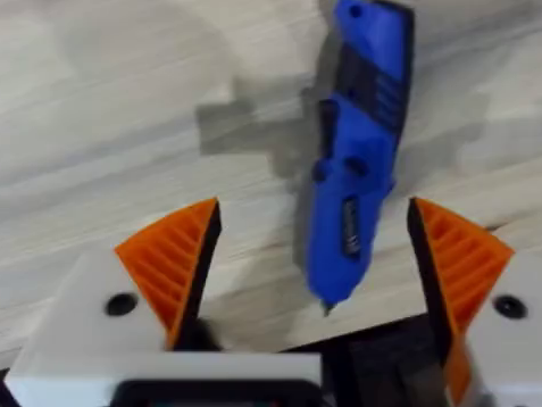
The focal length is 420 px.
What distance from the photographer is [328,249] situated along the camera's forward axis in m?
0.279

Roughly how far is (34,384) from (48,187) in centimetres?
19.2

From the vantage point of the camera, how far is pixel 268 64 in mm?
255

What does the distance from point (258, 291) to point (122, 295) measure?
199 mm

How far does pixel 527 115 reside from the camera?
277 mm

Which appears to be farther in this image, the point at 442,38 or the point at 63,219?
the point at 63,219

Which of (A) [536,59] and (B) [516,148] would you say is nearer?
(A) [536,59]

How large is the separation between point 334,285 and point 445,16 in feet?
0.622

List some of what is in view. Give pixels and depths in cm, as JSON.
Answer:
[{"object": "stubby bright-blue screwdriver", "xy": [355, 147], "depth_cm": 24.3}]

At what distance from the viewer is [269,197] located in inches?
11.80

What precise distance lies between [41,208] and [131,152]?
0.249 feet

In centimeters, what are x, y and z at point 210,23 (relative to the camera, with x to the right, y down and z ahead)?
(-3.4, -10.4, 24.2)

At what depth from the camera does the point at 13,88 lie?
0.256 meters

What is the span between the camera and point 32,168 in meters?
0.282

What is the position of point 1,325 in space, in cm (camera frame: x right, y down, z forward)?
(-20.9, 9.6, 34.5)

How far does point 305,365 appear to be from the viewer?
0.387ft

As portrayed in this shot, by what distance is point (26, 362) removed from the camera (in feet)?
0.422

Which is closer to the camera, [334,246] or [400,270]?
[334,246]
